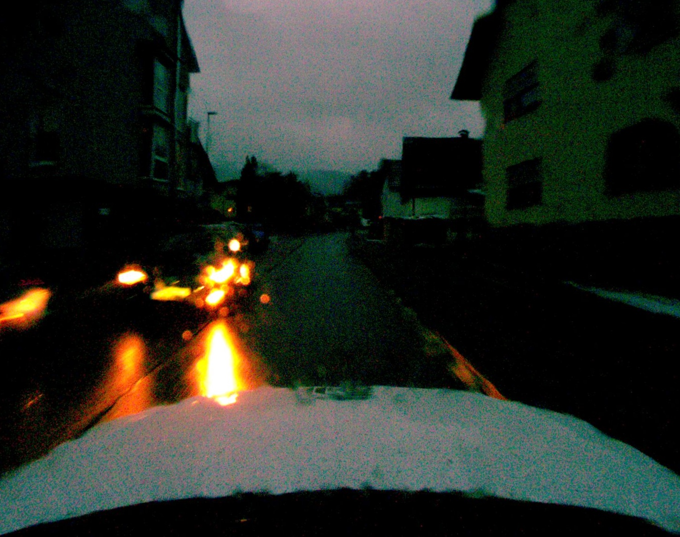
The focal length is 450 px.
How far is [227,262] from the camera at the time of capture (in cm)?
755

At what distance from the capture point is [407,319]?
6.95 metres

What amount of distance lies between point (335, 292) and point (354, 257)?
27.3ft

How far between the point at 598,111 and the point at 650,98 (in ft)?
4.81

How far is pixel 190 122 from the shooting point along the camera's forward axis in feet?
75.2

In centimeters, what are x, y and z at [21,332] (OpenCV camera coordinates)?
(-347, 68, 493)

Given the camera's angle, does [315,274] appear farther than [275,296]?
Yes

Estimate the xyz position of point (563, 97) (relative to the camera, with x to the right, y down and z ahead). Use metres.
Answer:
(5.83, -4.44, 11.62)

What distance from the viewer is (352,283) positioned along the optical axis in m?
10.6

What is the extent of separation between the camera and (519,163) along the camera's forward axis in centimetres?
1386

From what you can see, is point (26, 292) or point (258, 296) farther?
point (258, 296)

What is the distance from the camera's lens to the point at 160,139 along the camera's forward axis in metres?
19.0

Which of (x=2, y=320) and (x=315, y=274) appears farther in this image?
(x=315, y=274)

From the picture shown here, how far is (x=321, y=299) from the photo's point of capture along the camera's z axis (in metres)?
8.51

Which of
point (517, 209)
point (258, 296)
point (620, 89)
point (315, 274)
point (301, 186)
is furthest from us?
point (301, 186)

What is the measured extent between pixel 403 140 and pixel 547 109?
29.7 m

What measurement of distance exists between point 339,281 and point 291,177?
5638cm

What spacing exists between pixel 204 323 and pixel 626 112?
9.55m

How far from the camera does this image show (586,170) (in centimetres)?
1094

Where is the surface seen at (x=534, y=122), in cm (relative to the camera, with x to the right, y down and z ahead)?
(565, -419, 1295)

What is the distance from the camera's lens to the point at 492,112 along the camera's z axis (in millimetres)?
15411

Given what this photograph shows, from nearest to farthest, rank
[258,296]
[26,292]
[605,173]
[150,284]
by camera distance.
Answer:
[26,292]
[150,284]
[258,296]
[605,173]

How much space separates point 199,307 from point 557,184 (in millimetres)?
9804
